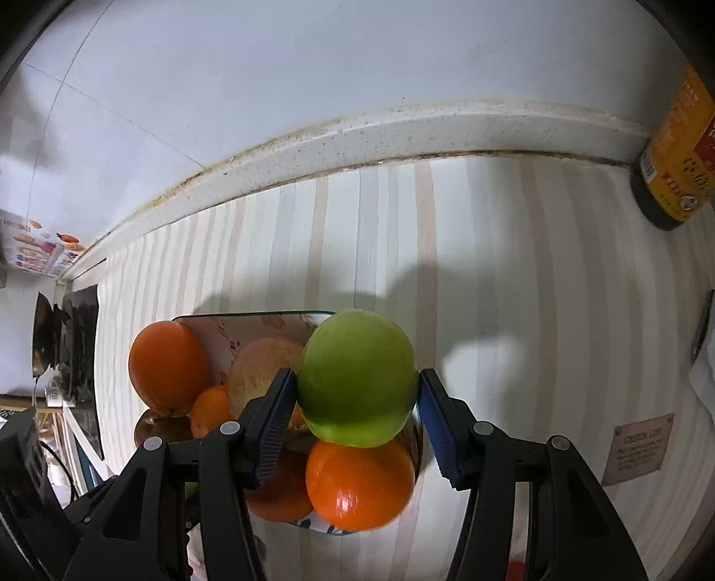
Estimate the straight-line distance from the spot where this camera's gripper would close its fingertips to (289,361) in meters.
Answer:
0.040

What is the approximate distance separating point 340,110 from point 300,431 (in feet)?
0.711

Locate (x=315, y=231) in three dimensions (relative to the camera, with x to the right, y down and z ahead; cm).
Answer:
(-3.2, -5.8, 21.3)

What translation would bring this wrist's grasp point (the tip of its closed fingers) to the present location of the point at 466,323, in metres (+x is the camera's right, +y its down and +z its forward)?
(0.068, -0.024, 0.034)

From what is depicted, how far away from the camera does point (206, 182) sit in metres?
0.224

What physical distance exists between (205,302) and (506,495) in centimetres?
27.9

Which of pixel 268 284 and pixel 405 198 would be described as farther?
pixel 268 284

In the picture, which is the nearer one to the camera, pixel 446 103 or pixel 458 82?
pixel 458 82

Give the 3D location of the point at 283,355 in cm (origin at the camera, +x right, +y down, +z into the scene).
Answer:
(-4.0, 2.8, 14.6)

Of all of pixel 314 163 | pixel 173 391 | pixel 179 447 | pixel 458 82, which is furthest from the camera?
pixel 314 163

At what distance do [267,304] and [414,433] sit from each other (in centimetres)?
15.0

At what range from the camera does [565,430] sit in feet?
0.415

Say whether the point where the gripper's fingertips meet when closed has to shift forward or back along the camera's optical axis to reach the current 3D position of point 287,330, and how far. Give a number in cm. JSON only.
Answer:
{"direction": "forward", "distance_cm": 5.3}

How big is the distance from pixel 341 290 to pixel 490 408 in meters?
0.129

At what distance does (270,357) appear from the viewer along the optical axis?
0.476ft

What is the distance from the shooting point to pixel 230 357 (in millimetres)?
214

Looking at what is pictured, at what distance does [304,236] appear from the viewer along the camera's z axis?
216mm

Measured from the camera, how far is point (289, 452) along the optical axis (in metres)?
0.151

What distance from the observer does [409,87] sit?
0.445 ft

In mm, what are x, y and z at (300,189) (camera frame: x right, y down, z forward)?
(-48, -101, 226)

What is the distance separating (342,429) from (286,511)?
96 millimetres

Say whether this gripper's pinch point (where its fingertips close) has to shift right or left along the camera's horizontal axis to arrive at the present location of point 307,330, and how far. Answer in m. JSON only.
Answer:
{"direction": "left", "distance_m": 0.032}

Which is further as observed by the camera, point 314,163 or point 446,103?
point 314,163

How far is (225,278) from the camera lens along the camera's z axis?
0.242m

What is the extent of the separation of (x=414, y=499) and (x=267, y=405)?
14.0cm

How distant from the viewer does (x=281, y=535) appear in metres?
0.181

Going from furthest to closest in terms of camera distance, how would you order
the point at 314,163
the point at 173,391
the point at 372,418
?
the point at 314,163, the point at 173,391, the point at 372,418
